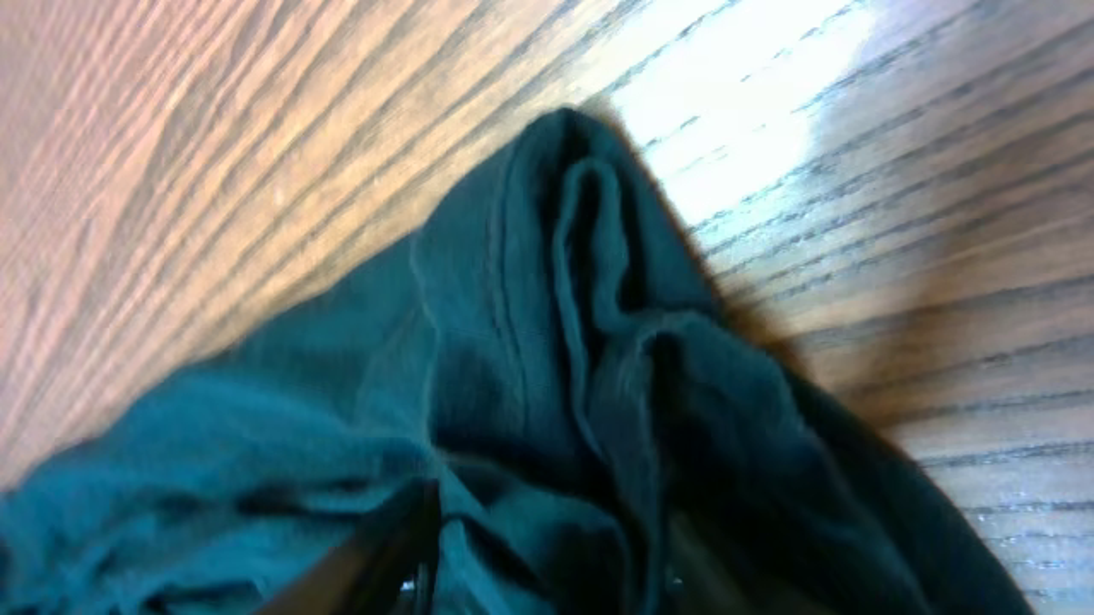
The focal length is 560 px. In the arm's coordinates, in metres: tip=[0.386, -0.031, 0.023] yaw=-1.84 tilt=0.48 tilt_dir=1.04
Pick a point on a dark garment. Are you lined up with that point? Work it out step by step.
Dark garment: at (518, 366)
Where the gripper would land: (548, 499)
Error right in the image ≈ -0.007 m
Error up in the image ≈ 0.023 m
Image right, in the arm's axes = (cos(yaw), sin(yaw)) = (cos(-1.84), sin(-1.84)) = (-0.266, -0.964)
Image up, in the arm's axes = (-sin(yaw), cos(yaw)) = (0.964, -0.266)
Move = error right × image right + error up × image up = -0.007 × (-0.266, -0.964) + 0.023 × (0.964, -0.266) = (0.024, 0.001) m
New position = tip + move = (0.386, -0.031) + (0.024, 0.001) = (0.410, -0.030) m
Length of the move = √(0.024² + 0.001²) = 0.024 m
Lined up (within 0.02 m)? 0.024 ≥ 0.02, so no
